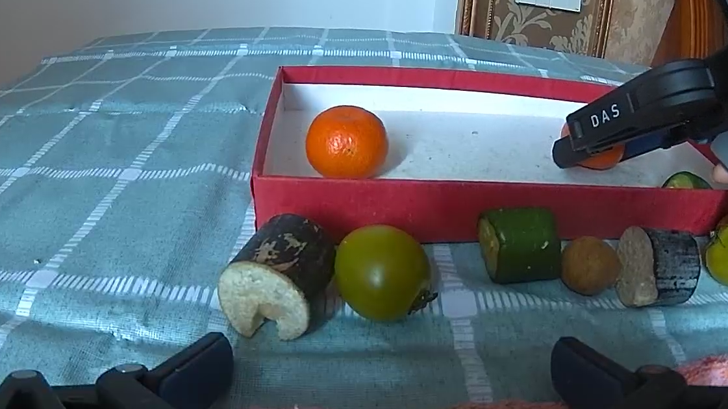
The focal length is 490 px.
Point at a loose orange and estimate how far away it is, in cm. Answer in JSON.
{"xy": [346, 141], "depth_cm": 24.3}
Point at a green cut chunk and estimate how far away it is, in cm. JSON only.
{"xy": [520, 244], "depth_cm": 18.9}
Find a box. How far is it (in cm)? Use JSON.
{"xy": [471, 202], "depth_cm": 20.8}
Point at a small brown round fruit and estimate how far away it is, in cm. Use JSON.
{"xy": [591, 265], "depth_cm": 18.8}
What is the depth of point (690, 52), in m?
0.995
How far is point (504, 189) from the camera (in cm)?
20.6
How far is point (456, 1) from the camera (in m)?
0.868
